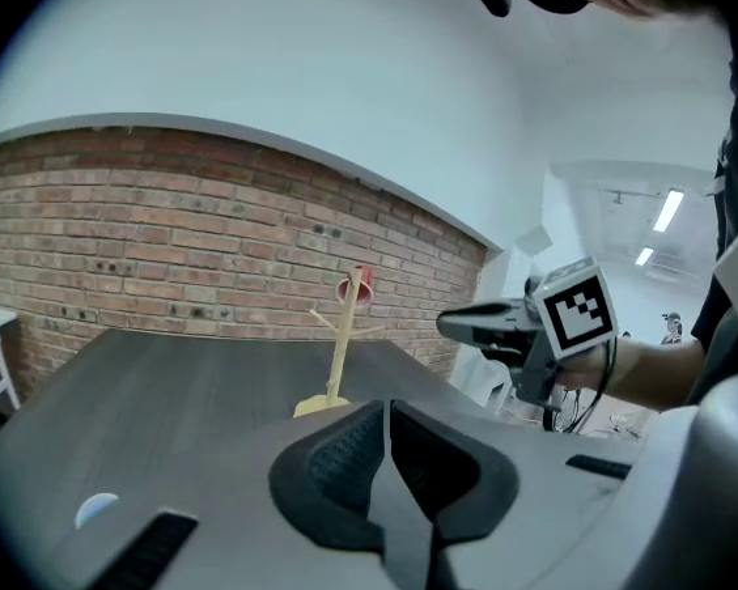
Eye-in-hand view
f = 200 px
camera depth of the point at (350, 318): 36.0 cm
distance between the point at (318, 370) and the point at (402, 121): 96.4 cm
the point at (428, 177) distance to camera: 74.5 cm
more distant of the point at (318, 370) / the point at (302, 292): The point at (302, 292)
